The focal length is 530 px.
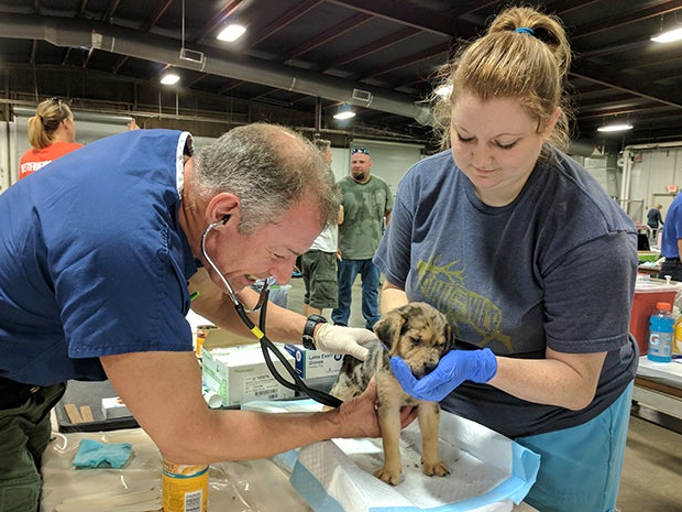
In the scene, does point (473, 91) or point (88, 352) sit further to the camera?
point (473, 91)

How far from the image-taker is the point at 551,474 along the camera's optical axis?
126cm

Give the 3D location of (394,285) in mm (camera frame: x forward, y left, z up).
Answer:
(1529, -152, -85)

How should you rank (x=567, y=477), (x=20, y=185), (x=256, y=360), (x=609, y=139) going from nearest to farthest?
(x=20, y=185)
(x=567, y=477)
(x=256, y=360)
(x=609, y=139)

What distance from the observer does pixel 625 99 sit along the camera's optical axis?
1083 cm

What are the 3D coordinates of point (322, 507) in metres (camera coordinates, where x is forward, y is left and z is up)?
(1.10, 0.04, -0.52)

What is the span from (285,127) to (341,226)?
14.7 feet

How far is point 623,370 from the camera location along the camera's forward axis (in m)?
1.32

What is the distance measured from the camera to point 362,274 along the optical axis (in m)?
5.75

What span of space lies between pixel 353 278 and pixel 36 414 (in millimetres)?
4596

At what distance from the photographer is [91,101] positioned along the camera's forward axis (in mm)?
11162

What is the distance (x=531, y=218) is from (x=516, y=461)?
1.72ft

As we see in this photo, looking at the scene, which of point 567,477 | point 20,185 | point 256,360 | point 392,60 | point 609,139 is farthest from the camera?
point 609,139

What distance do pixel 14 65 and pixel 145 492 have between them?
39.4 ft

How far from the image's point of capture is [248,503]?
1.17 meters

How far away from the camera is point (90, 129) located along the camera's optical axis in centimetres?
997

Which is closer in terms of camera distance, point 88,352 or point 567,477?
point 88,352

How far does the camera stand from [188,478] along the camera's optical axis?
106 cm

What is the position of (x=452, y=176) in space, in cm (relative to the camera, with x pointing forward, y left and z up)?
(133, -28, 20)

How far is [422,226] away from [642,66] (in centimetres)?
938

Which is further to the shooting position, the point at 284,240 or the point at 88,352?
the point at 284,240

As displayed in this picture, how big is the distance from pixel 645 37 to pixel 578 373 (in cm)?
810

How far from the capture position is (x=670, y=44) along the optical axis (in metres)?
7.89
